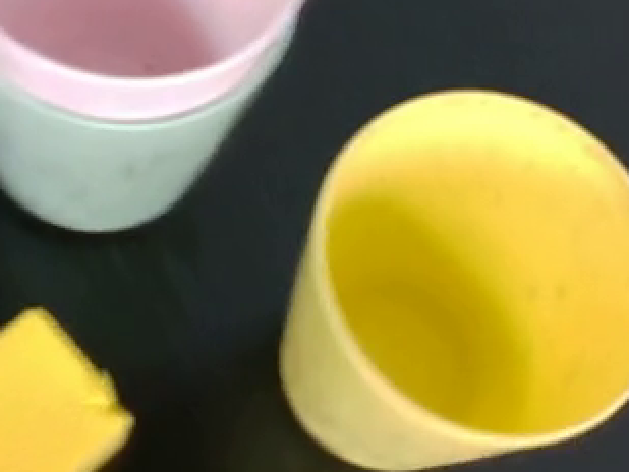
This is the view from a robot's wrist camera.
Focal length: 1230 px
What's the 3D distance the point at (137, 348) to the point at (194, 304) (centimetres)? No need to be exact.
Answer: 2 cm
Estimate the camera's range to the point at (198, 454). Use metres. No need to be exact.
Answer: 0.33 m
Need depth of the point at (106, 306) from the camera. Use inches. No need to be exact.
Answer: 13 in
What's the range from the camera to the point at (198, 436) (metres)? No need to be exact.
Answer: 0.33 m
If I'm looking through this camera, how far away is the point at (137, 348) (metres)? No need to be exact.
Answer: 0.33 m
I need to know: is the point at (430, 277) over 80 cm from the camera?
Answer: no
